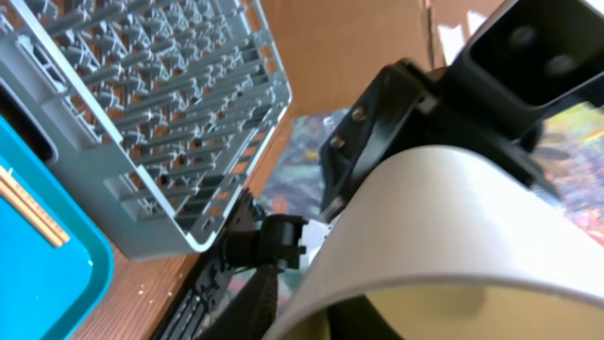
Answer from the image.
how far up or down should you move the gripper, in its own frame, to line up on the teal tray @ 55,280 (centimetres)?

down 15.8 centimetres

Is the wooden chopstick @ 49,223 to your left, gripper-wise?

yes

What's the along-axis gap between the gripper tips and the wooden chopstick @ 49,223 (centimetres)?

17.5 centimetres

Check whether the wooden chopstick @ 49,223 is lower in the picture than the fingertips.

no

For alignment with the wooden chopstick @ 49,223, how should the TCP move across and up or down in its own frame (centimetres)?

left 25.0 centimetres, then down 10.6 centimetres

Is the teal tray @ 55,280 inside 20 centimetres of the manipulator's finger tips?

no

